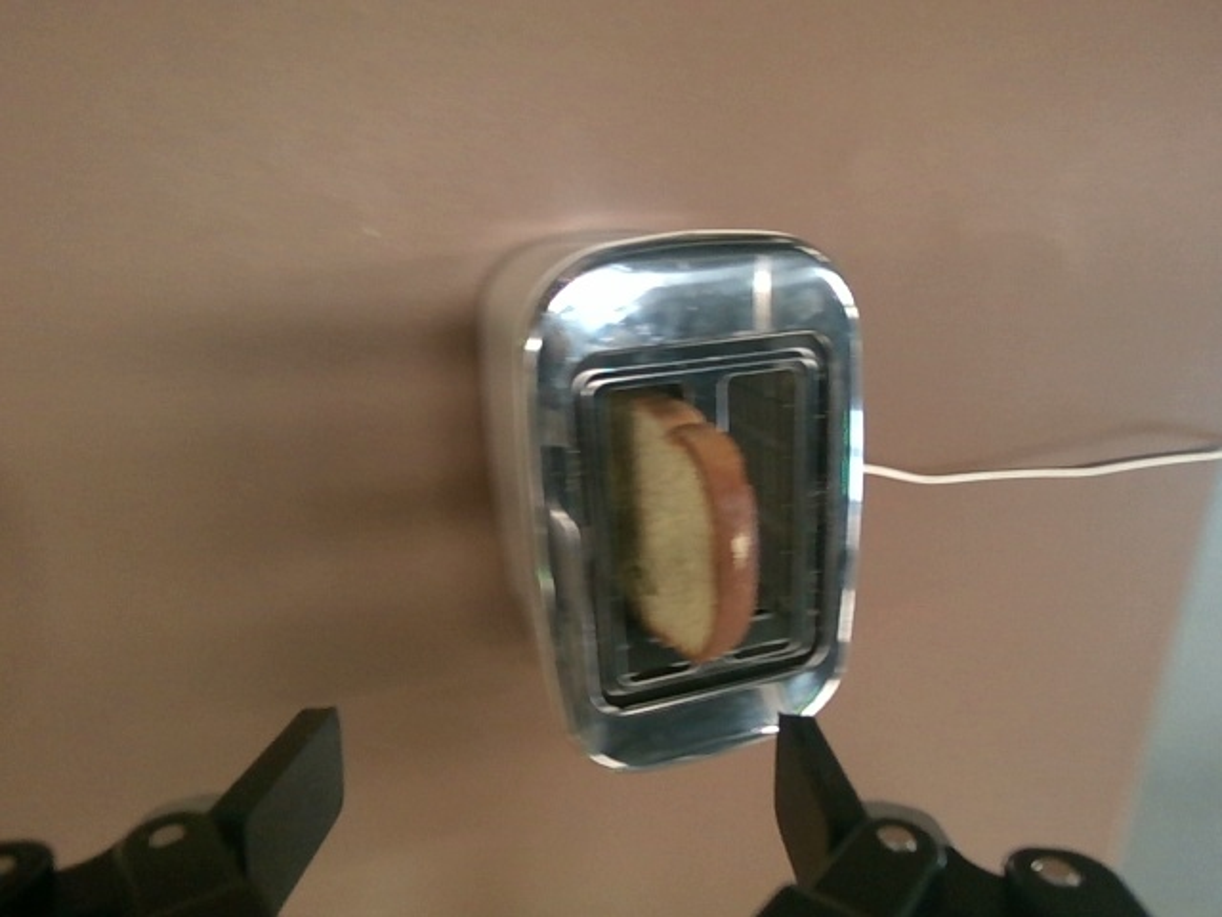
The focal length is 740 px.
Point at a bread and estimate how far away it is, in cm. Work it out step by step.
Location: (684, 526)
Edges: (678, 397), (696, 664)
Size in pixels = √((696 - 678)² + (664 - 397)²) = 268 px
Physical size ≈ 11.1 cm
Depth = focal length · physical size / size in pixels = 740 · 11.1 / 268 = 30.6 cm
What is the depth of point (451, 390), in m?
0.466
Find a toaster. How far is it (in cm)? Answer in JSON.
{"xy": [695, 308], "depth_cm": 30.0}
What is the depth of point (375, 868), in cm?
54.4
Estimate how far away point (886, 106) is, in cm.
49.3
